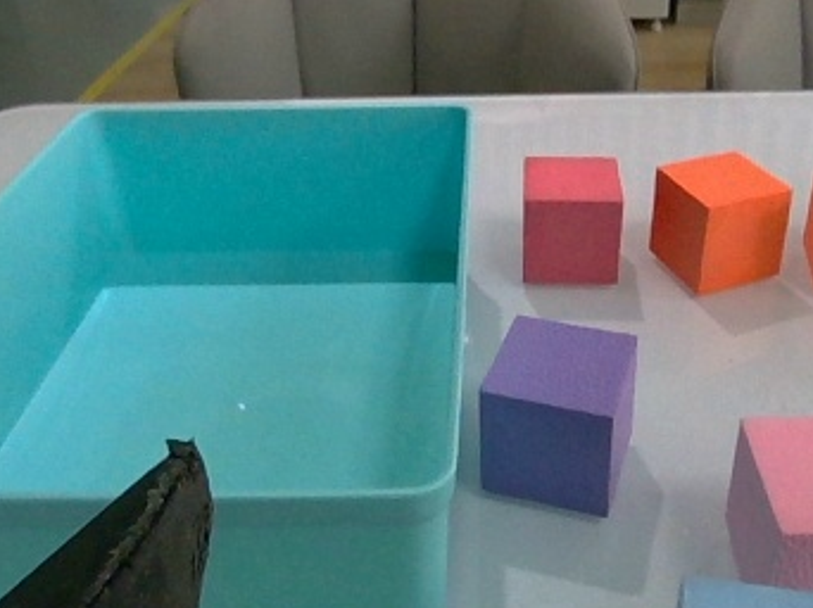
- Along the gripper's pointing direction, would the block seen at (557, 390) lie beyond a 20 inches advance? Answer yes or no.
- no
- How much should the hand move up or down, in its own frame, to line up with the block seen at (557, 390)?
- down 7.4 inches
